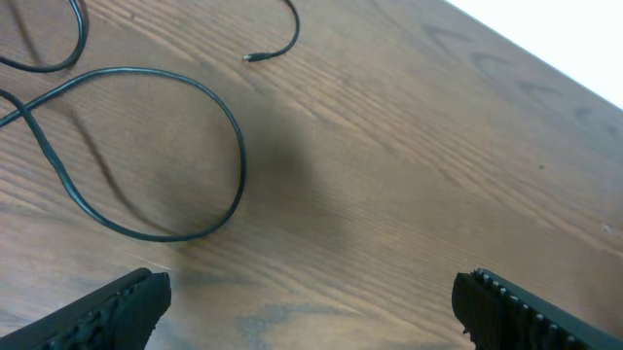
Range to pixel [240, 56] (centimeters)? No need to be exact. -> Approximately 34 cm.
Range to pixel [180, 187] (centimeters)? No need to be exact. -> Approximately 27 cm.
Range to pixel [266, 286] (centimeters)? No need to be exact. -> Approximately 27 cm.
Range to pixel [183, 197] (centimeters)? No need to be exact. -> Approximately 27 cm.
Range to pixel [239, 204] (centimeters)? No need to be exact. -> Approximately 28 cm.
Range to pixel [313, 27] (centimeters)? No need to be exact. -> Approximately 40 cm.
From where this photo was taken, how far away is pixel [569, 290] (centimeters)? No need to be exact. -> Approximately 40 cm.
